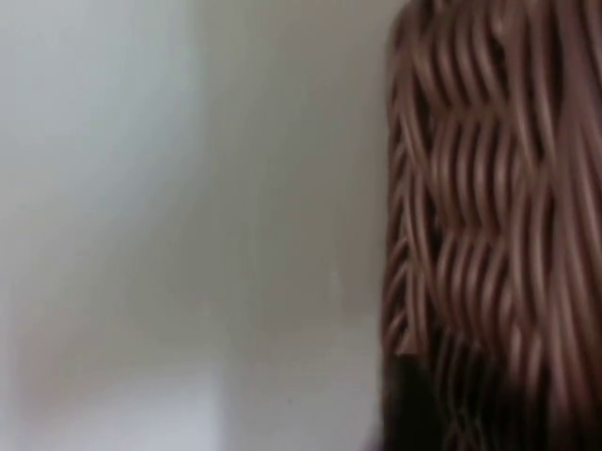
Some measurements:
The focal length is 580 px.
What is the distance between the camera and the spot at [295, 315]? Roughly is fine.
141 millimeters.

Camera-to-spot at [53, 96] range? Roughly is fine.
104 millimeters.

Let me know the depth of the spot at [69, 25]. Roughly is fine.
105 millimeters.

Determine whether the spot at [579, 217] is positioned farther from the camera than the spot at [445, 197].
No.

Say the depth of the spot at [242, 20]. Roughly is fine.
124 millimeters.

